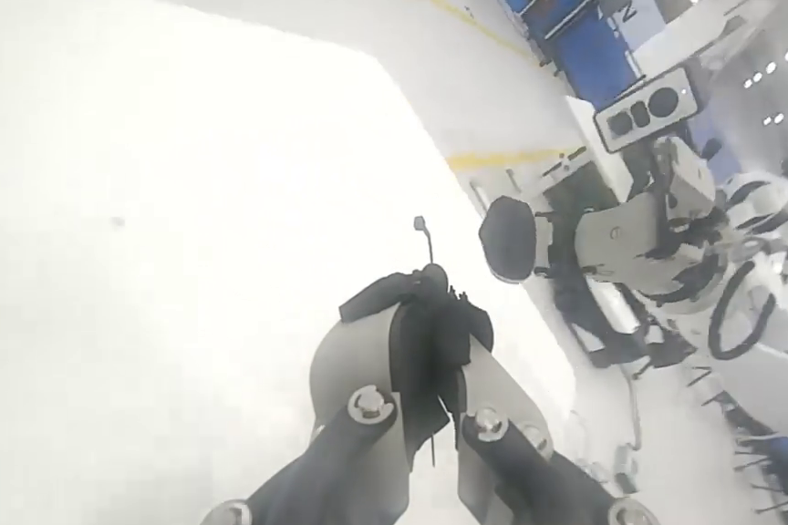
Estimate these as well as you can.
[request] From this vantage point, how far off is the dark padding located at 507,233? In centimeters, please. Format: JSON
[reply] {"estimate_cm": 28.0}
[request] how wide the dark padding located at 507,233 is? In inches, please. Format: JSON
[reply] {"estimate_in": 1.5}
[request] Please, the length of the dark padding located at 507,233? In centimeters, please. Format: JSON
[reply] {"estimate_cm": 5.9}
